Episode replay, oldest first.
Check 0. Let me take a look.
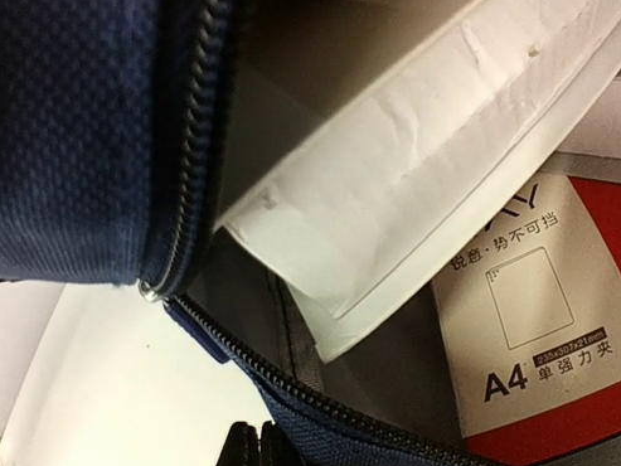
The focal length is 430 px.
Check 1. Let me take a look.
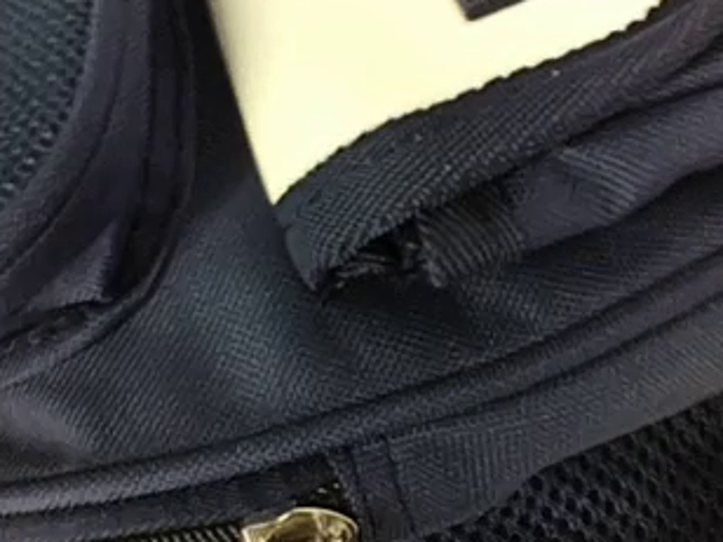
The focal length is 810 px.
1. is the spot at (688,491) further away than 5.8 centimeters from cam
yes
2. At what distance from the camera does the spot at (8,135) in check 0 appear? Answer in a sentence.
The scene depth at the spot at (8,135) in check 0 is 4.4 centimeters.
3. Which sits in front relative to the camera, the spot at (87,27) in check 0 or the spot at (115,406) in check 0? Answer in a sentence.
Comparing how far the spot at (87,27) in check 0 and the spot at (115,406) in check 0 are from the camera, the nearer is the spot at (87,27) in check 0.
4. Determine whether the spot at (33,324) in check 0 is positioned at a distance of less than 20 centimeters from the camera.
no
